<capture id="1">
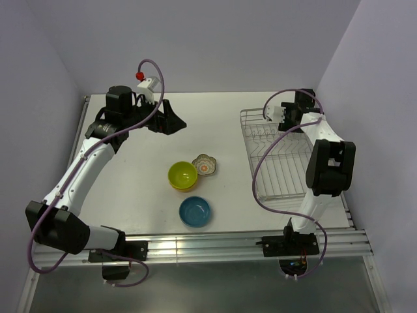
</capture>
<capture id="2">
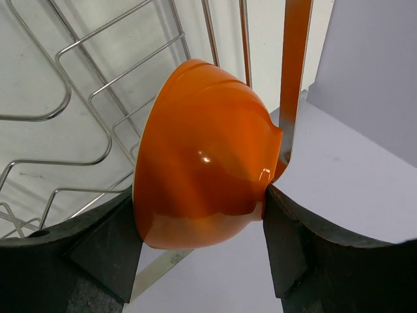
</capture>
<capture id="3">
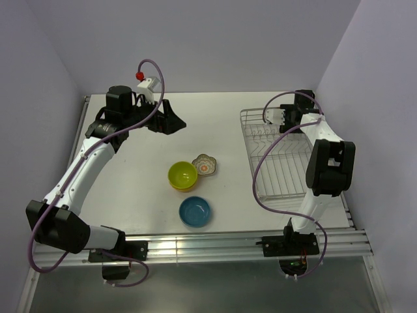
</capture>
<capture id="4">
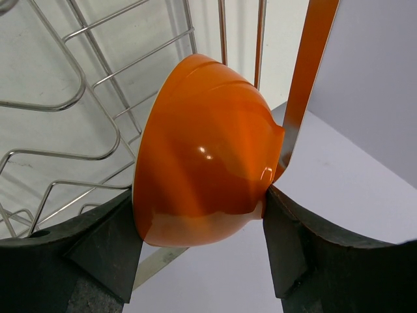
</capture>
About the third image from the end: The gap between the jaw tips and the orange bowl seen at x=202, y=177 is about 39 millimeters.
